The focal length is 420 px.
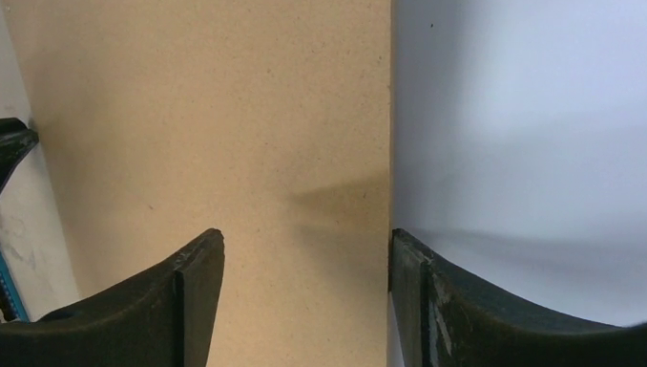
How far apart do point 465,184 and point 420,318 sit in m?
0.061

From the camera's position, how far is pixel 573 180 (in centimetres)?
13.2

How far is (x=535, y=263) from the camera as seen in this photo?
14.5cm

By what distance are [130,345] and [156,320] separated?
0.039 ft

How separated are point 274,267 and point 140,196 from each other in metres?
0.105

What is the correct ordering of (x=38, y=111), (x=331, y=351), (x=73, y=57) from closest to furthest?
(x=331, y=351) < (x=73, y=57) < (x=38, y=111)

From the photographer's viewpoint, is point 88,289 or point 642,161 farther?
point 88,289

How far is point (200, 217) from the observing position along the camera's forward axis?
209 millimetres

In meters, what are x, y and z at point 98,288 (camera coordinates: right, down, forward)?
(-0.176, 0.082, 0.313)

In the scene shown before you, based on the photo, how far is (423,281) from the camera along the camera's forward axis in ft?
0.343

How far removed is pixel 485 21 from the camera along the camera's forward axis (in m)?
0.132

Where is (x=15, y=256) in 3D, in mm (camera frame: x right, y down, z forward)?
(-324, 77, 418)

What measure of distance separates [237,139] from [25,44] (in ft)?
0.674

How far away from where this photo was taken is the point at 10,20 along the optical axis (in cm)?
27.8

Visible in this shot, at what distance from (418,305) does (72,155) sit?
0.875 ft

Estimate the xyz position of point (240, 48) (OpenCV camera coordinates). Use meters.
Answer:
(-0.033, -0.054, 0.167)

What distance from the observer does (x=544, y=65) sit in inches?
5.02

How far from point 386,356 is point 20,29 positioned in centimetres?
30.8

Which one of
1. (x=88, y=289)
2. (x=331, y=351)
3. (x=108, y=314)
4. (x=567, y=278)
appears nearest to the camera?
(x=108, y=314)

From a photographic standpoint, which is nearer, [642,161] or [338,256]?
[642,161]

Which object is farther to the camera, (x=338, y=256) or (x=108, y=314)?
(x=338, y=256)

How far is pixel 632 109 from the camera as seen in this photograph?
120mm

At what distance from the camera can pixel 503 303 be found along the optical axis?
3.23 inches
